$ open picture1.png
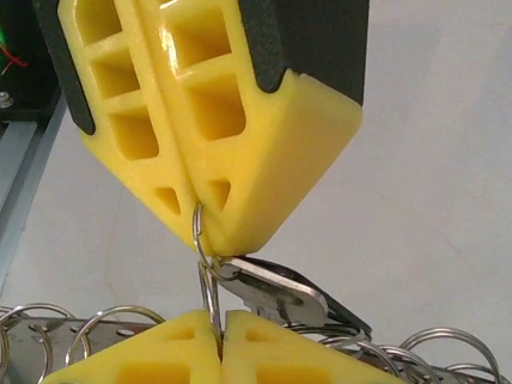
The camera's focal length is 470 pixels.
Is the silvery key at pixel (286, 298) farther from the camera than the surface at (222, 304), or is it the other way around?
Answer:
The surface at (222, 304) lies farther out.
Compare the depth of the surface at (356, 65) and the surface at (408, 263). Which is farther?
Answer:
It's the surface at (408, 263).
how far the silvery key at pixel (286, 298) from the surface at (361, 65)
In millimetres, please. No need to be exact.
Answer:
It comes to 53 mm.
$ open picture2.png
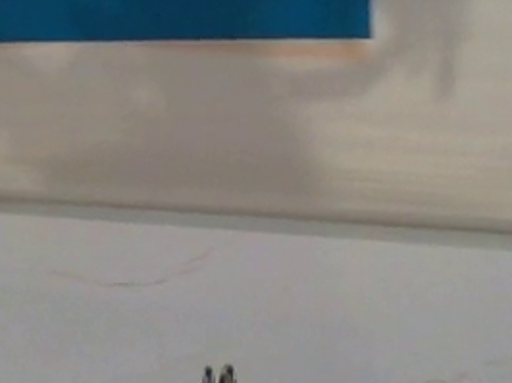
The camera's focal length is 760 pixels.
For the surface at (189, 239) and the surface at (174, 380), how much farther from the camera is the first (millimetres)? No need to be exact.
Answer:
I'd say 108 mm.
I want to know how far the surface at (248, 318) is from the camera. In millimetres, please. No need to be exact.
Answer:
About 469 mm.
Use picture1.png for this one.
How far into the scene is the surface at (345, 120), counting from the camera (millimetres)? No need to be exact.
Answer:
Maybe 92 mm.
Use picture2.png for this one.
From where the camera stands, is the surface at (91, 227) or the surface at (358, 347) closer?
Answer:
The surface at (358, 347) is nearer.
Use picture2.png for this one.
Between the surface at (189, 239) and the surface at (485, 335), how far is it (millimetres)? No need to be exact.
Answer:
I get 213 mm.
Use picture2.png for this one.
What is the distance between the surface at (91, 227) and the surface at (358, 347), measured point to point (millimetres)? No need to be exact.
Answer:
Around 232 mm.
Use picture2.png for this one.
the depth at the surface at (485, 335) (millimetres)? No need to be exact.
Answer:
Its depth is about 438 mm.
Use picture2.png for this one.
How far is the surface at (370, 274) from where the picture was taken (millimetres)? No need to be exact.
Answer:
492 mm.
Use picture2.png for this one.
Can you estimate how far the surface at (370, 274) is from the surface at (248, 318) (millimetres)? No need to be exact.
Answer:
Close to 85 mm.
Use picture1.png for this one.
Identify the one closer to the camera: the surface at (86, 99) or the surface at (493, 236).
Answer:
The surface at (86, 99).
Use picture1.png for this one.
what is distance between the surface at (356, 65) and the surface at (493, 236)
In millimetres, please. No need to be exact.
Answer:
~234 mm
